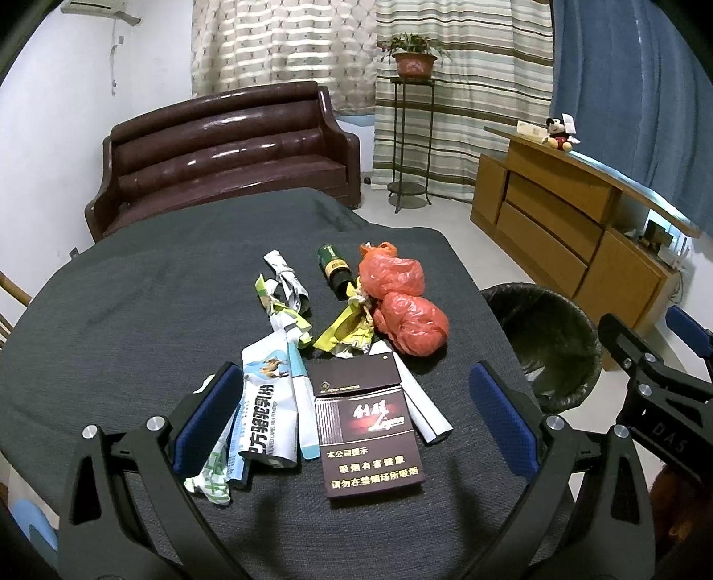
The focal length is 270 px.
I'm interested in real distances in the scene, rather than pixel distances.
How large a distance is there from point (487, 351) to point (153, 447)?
220mm

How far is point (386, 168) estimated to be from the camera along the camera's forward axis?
2.091 m

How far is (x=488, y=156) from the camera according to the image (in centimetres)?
140.0

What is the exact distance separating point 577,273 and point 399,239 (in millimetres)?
1021

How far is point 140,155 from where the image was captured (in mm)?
1349

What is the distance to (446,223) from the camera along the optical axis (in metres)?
1.690

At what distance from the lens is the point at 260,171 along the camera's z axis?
63.19 inches

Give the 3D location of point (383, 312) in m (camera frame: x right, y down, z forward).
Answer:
(0.019, 0.018, 0.198)

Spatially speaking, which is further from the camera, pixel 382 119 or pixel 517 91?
pixel 382 119

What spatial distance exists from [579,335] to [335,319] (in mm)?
387

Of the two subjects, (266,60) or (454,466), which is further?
(266,60)

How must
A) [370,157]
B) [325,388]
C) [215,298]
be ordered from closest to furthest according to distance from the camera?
[325,388]
[215,298]
[370,157]

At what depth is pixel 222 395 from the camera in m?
0.085

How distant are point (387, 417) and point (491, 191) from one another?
5.287 ft

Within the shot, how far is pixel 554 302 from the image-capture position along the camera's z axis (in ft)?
1.250

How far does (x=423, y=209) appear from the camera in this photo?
1872mm

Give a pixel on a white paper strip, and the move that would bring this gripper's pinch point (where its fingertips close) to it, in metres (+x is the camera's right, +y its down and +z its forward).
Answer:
[421, 402], offset (0.040, 0.037, 0.030)

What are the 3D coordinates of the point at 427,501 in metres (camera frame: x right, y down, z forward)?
(0.039, 0.120, 0.116)
